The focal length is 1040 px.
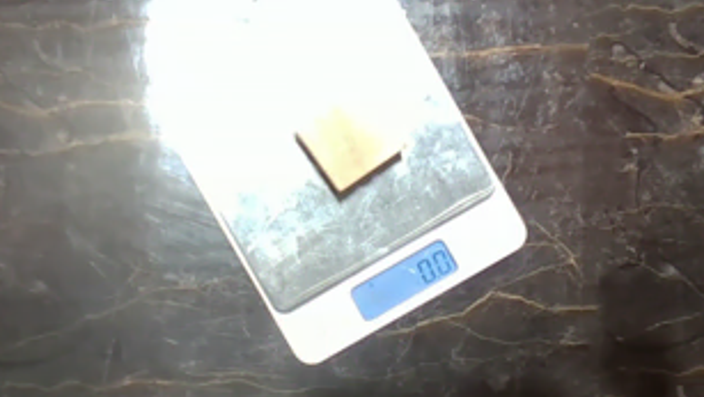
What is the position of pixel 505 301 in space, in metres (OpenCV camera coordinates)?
(0.062, 0.042, 0.425)

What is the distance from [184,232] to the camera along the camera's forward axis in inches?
16.54

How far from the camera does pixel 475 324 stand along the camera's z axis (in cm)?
42.5

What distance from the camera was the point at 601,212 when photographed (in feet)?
1.40

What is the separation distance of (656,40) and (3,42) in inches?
10.41

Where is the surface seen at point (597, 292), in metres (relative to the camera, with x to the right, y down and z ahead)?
(0.100, 0.038, 0.427)

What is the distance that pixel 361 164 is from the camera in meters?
0.39

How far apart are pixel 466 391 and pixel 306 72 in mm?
145

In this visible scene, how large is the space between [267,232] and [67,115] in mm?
94

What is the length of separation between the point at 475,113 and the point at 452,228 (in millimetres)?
48

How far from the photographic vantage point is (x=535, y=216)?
42.6 cm

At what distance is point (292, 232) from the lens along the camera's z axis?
0.42 meters

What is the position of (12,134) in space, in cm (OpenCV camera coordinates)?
(-13.8, -2.6, 41.8)

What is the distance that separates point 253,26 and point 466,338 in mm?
154

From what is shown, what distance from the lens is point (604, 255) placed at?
0.43 meters

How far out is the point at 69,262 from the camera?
419mm

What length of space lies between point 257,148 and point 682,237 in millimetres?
176

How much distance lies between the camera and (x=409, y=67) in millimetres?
417
